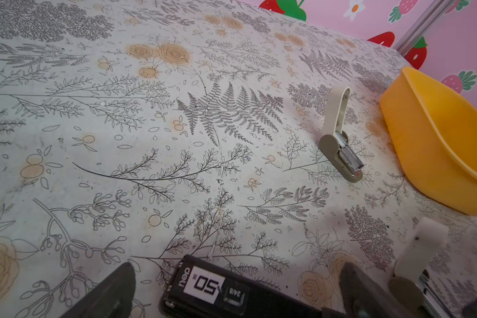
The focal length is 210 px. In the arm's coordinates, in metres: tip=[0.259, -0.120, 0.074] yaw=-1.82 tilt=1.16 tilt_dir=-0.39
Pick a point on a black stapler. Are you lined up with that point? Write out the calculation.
Black stapler: at (207, 288)
Where the gripper would land if it went straight down: (215, 290)
Gap right in the image ~ -0.004 m
Gap up in the image ~ 0.001 m
Image right, in the arm's axes = (cos(yaw), sin(yaw)) = (cos(-1.82), sin(-1.82)) = (-0.247, -0.969)
Image up, in the arm's axes = (-sin(yaw), cos(yaw)) = (0.969, -0.247)
Move = gap right * image right + gap up * image up = -0.004 * (-0.247, -0.969) + 0.001 * (0.969, -0.247) = (0.002, 0.004) m
New position = tip + move = (0.259, -0.120) + (0.002, 0.004) = (0.261, -0.116) m
Length of the move = sqrt(0.002**2 + 0.004**2) = 0.004 m
Lined up (within 0.02 m)? 0.004 < 0.02, so yes
